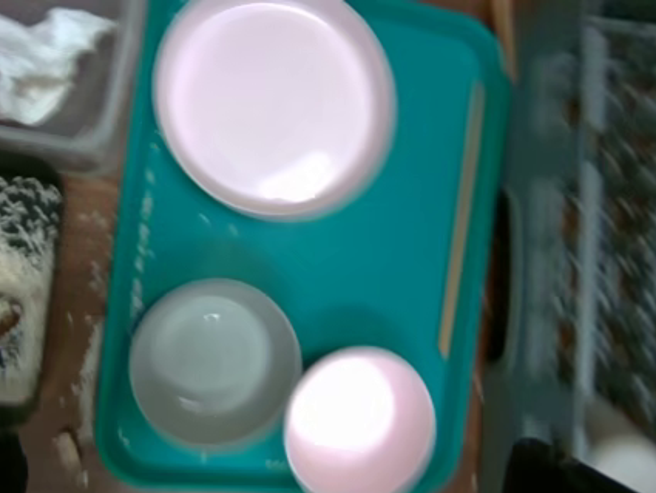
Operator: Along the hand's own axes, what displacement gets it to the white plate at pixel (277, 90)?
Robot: 1 centimeter to the right, 3 centimeters up, 35 centimeters forward
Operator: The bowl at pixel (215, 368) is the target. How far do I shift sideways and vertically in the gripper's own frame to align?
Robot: 4 centimeters to the left, 17 centimeters down
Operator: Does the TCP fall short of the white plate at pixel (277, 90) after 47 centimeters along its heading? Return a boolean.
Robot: false
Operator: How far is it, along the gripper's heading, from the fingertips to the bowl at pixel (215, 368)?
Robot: 26 centimeters
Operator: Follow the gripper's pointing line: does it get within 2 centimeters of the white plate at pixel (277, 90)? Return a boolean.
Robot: false
